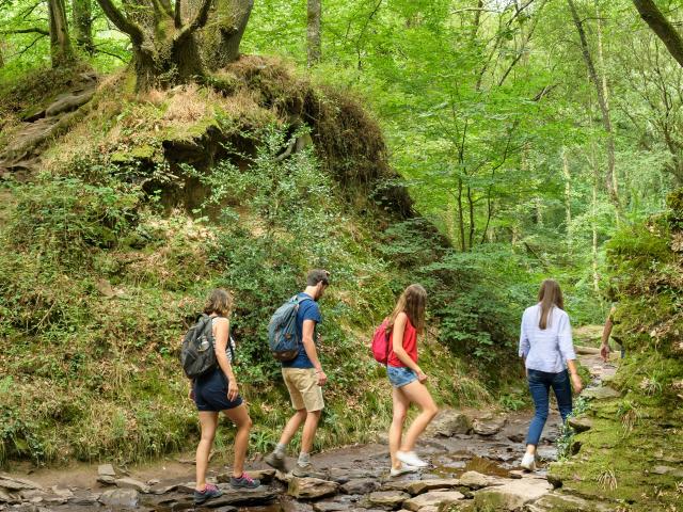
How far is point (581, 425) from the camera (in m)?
5.145
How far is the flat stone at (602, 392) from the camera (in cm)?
527.3
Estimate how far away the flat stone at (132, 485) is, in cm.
643.0
